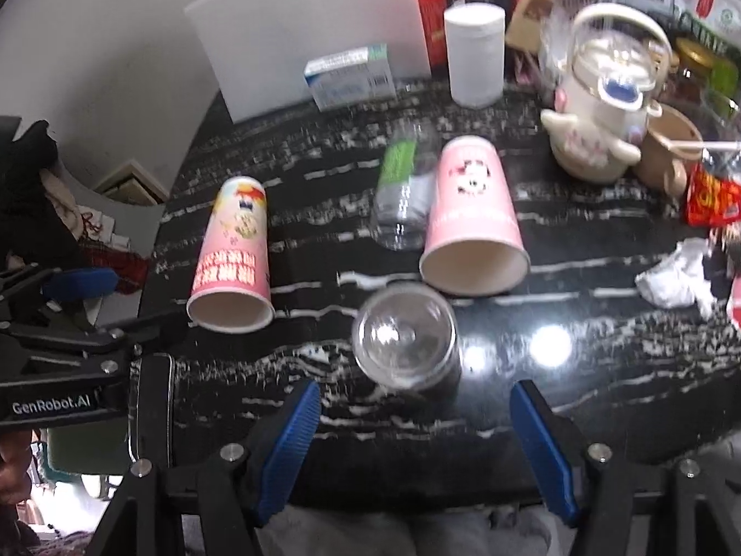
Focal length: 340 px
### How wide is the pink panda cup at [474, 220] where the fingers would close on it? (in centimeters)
Just about 7.3cm.

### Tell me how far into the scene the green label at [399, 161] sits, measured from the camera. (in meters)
The camera is 0.303m from the green label at [399, 161].

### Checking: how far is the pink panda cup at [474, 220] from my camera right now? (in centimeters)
Roughly 24.1cm.

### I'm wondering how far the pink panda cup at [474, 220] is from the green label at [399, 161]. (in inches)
4.4in

